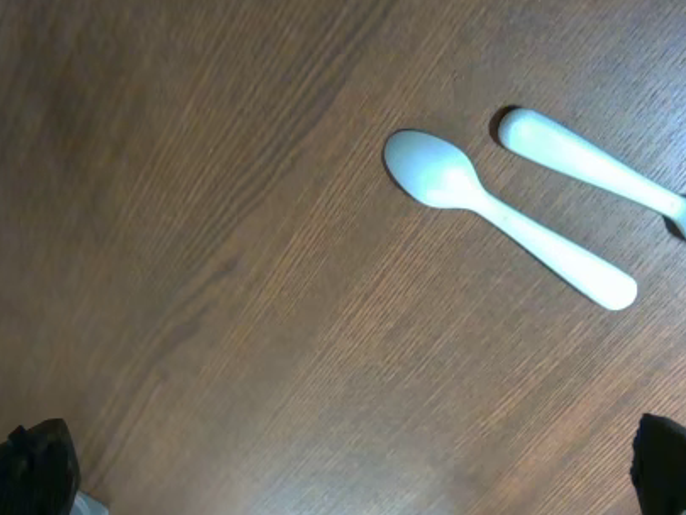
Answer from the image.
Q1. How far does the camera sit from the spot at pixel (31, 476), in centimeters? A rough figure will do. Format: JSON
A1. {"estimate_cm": 8}

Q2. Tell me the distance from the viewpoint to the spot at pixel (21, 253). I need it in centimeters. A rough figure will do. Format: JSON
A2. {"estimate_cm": 34}

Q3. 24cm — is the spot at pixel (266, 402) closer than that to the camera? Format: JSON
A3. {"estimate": false}

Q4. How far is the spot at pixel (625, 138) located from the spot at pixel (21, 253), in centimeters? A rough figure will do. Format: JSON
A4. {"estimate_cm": 35}

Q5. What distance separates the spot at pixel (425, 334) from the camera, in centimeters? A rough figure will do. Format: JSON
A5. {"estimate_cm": 33}

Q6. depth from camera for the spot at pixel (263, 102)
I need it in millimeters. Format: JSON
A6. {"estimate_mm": 289}

